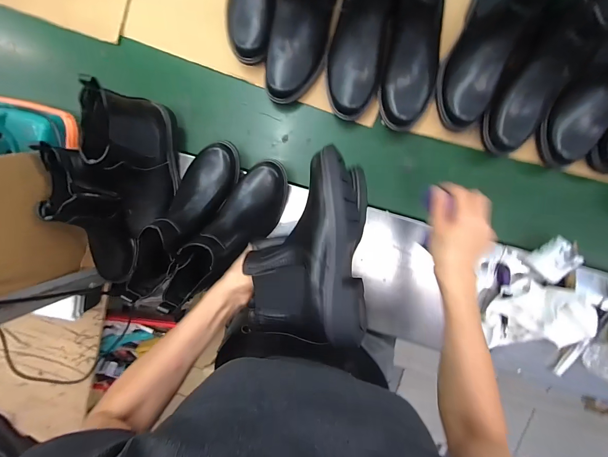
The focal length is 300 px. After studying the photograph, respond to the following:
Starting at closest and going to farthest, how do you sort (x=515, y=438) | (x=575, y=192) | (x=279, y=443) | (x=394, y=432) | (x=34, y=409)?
(x=279, y=443), (x=394, y=432), (x=575, y=192), (x=34, y=409), (x=515, y=438)

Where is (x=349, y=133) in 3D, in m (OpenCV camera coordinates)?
(0.089, -0.186, 0.583)

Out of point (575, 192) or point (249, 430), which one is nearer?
point (249, 430)

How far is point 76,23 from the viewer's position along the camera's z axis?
1.892ft

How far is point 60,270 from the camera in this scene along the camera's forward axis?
54.9 cm

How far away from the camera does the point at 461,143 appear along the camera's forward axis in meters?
0.56

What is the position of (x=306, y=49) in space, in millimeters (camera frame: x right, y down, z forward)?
(4, -314, 524)

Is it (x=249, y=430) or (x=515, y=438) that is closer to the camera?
(x=249, y=430)

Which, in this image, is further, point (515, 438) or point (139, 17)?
point (515, 438)

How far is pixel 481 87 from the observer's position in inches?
19.86

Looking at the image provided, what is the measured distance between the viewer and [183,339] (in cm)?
38.7

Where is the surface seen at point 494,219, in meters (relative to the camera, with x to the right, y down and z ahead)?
(0.359, -0.016, 0.561)

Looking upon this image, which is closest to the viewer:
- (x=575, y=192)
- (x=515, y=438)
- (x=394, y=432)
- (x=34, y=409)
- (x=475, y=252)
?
(x=394, y=432)

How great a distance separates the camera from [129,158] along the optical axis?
0.50 m

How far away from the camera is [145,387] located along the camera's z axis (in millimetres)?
351

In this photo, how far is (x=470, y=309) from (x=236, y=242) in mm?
347

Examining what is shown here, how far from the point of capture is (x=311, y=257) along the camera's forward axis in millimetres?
349

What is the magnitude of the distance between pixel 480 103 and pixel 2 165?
0.73m

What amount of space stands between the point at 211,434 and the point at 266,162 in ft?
1.36

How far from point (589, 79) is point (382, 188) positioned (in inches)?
14.40

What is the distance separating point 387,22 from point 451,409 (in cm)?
56.4

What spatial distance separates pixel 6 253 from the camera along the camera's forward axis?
442 mm

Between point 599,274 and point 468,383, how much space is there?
0.39 metres
